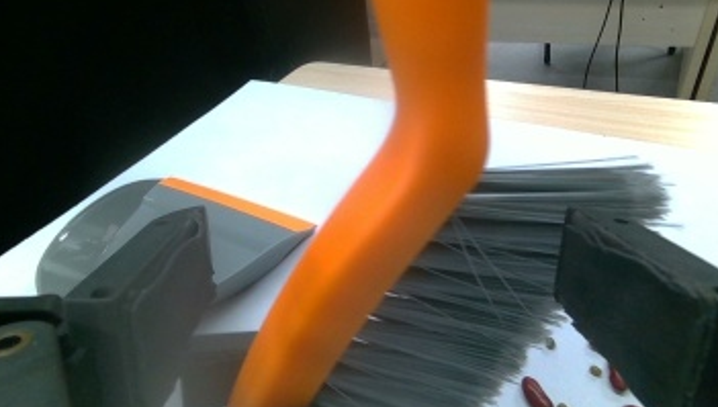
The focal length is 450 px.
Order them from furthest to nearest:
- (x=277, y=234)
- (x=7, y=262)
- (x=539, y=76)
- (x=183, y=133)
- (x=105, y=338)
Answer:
(x=539, y=76), (x=183, y=133), (x=7, y=262), (x=277, y=234), (x=105, y=338)

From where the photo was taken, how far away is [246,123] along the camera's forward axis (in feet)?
1.534

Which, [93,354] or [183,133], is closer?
[93,354]

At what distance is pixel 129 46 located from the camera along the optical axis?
0.757 metres

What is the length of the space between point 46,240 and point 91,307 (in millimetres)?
398

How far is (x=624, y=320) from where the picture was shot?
0.264ft

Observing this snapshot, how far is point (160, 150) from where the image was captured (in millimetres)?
463

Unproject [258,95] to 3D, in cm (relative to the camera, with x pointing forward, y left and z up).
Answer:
(51.6, 11.8, 12.7)

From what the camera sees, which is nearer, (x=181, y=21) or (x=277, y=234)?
(x=277, y=234)

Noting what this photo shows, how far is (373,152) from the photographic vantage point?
384 millimetres

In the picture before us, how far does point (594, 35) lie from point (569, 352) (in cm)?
129.8

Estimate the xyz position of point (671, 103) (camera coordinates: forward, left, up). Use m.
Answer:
(0.390, -0.269, 0.086)

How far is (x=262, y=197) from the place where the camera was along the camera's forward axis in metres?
0.367

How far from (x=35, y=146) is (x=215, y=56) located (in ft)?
1.266

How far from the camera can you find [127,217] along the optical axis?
369 millimetres

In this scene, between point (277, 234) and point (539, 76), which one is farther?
point (539, 76)

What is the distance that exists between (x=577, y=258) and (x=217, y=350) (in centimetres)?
8.8

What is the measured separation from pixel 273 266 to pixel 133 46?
656mm

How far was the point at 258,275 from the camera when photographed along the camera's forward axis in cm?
29.4

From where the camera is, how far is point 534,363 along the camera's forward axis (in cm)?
22.2

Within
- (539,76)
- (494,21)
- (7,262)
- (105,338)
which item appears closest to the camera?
(105,338)

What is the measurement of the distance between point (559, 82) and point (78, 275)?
169.3 centimetres

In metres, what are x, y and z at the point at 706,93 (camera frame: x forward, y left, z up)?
(1.247, -0.955, 0.304)
